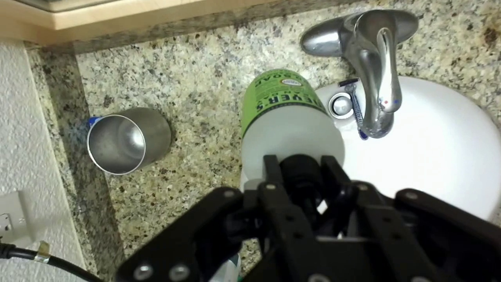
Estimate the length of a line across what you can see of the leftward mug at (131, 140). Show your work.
Physical span ≈ 11.6 cm
Endpoints: (87, 151), (170, 131)
Apparent span = √((170 - 87)² + (151 - 131)²) = 85 px
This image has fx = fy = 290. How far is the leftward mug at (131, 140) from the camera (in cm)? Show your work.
Depth = focal length · physical span / apparent span = 290 · 11.6 / 85 = 39.6 cm
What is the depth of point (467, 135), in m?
0.436
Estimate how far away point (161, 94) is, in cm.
46.4
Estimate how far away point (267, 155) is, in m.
0.166
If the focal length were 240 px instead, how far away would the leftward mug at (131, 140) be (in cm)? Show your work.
Depth = focal length · physical span / apparent span = 240 · 11.6 / 85 = 32.8 cm
